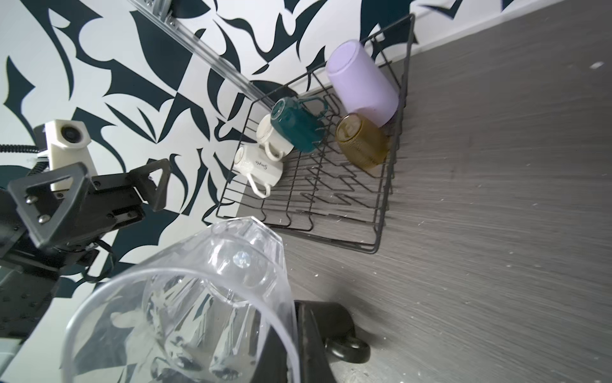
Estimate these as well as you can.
To widen the gap between the lilac tumbler and the white mug at (x=262, y=170), which way in the picture should the lilac tumbler be slid, right or left?
right
If a text caption were centered exactly between the lilac tumbler and the white mug at (x=262, y=170), on which side of the caption would the white mug at (x=262, y=170) be: right or left?
left
If the camera focused exactly on the lilac tumbler, would the white mug at (x=262, y=170) be blurred because it lies behind the focus or in front of the focus?
behind the focus
If the camera may only move in a straight line, which of the white mug at (x=262, y=170) or the lilac tumbler is the shorter trip to bump?
the lilac tumbler
